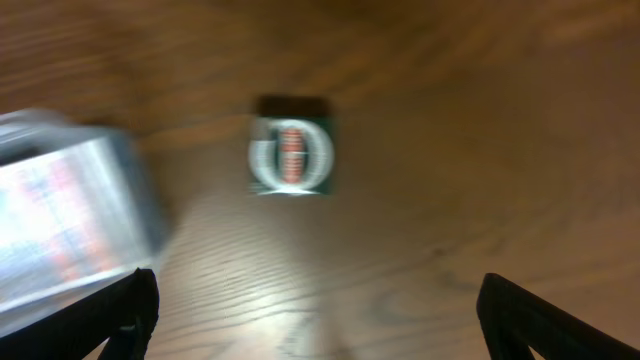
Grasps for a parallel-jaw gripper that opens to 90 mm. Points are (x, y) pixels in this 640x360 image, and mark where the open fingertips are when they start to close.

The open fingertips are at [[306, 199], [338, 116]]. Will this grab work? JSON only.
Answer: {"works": true}

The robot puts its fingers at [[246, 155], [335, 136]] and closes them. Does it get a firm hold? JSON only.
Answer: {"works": true}

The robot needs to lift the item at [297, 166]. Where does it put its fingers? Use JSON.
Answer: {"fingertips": [[242, 152], [338, 153]]}

